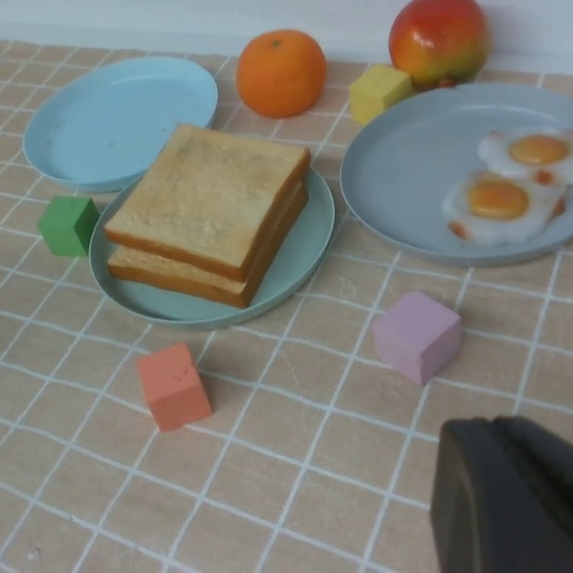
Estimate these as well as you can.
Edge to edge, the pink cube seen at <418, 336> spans 1.9 inches.
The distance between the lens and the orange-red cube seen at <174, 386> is 16.8 inches.
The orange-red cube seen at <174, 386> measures 1.4 inches across.
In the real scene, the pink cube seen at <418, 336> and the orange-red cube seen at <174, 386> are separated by 5.6 inches, point to point.
